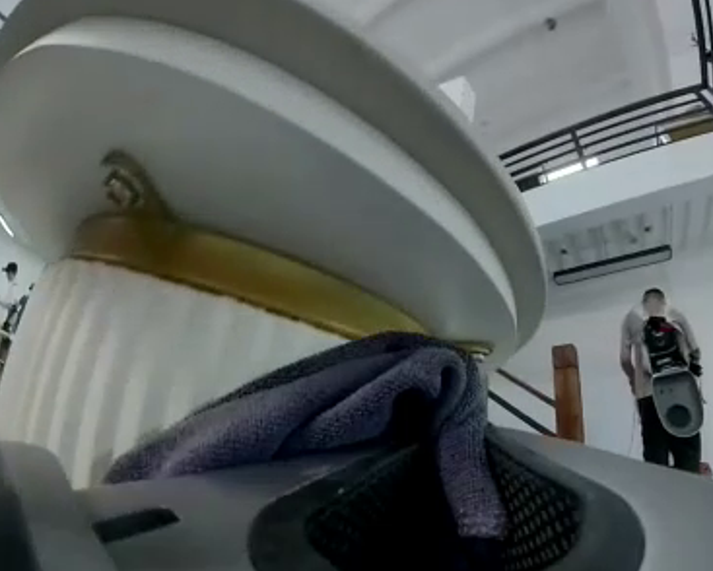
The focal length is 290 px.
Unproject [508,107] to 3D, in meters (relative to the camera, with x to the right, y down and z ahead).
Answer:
(1.900, -2.484, 3.254)

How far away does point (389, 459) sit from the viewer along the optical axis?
87 millimetres

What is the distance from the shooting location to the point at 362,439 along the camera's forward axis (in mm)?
98

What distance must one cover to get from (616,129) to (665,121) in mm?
529

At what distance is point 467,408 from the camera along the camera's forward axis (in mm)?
93

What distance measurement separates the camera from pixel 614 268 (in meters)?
2.241

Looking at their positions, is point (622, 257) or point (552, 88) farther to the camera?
point (552, 88)

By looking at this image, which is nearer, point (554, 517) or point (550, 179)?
point (554, 517)

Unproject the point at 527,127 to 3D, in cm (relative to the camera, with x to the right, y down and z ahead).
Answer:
(217.3, -221.5, 321.2)

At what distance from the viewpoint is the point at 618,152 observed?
6.681 ft

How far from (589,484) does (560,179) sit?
303.0 centimetres

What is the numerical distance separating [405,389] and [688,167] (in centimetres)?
287.4

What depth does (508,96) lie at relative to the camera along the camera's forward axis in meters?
3.145

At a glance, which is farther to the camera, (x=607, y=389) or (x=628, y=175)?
(x=607, y=389)

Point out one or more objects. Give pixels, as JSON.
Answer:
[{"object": "gold band", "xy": [220, 274]}, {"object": "cloth", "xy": [356, 391]}, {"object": "person", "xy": [651, 428]}]

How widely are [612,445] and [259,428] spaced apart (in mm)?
3299

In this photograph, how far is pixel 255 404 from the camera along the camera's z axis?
0.319ft

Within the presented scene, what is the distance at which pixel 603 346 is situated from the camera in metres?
2.280
